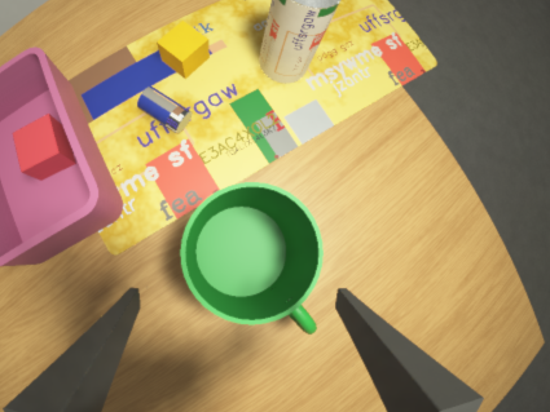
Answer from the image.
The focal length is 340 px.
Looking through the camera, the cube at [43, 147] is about 25.2 centimeters away.
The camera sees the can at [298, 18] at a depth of 23.5 centimeters.
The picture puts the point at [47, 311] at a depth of 27.8 centimeters.
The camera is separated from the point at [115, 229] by 30.0 centimeters.
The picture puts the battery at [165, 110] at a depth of 29.7 centimeters.
